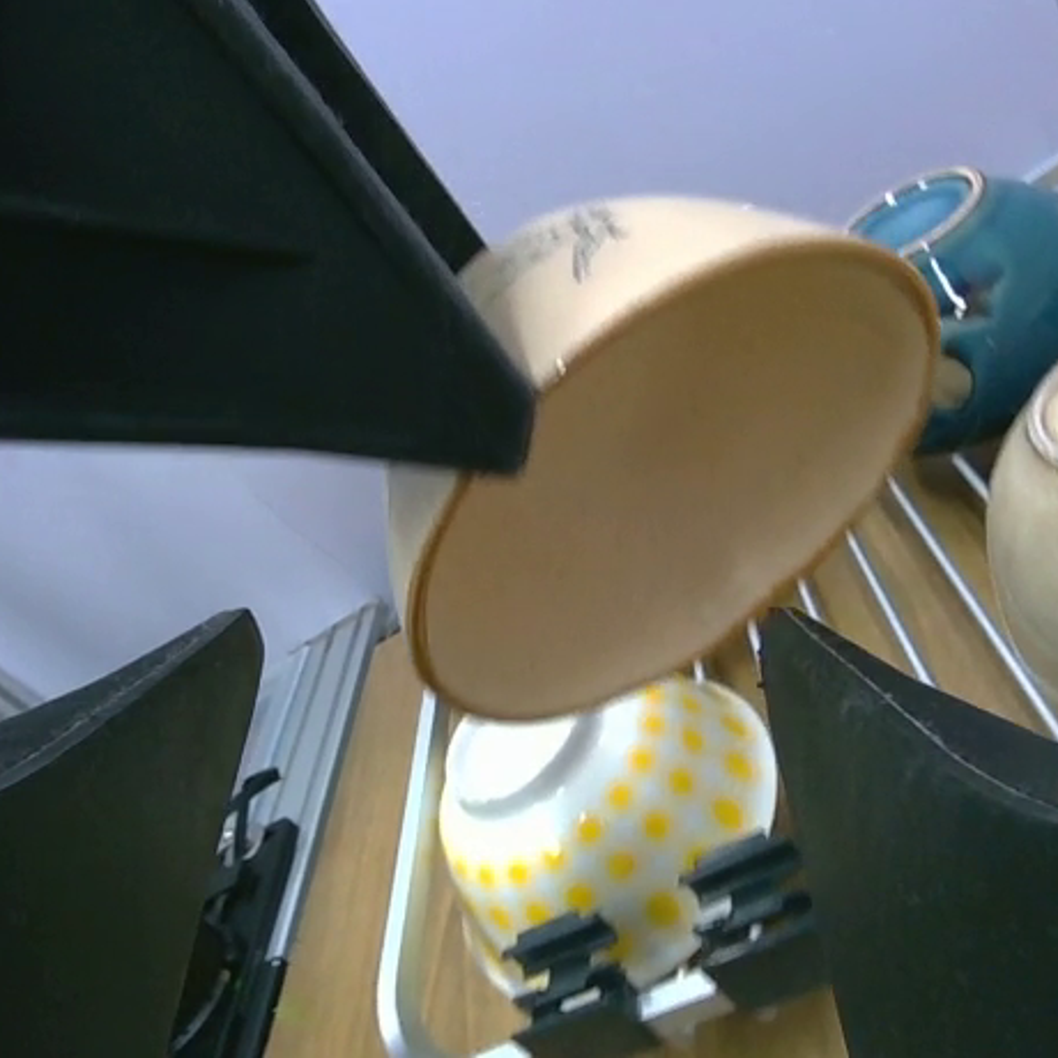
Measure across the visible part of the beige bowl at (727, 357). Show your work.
Real size ~ 9.6 cm
Edge pixels: (559, 714), (742, 206)
Size in the image = sqrt((742 - 559)**2 + (714 - 206)**2) = 540 px
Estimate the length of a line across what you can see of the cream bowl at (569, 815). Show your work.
Real size ~ 9.7 cm
Edge pixels: (452, 871), (774, 808)
Size in the image = sqrt((774 - 452)**2 + (871 - 808)**2) = 328 px
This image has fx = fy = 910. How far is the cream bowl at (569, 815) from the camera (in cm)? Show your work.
Depth = focal length * real size / size in the image = 910 * 9.7 / 328 = 26.9 cm
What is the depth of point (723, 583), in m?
0.18
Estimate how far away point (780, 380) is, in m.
0.15
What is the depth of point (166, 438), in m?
0.10
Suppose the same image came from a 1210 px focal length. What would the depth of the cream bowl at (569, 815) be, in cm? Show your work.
Depth = focal length * real size / size in the image = 1210 * 9.7 / 328 = 35.8 cm
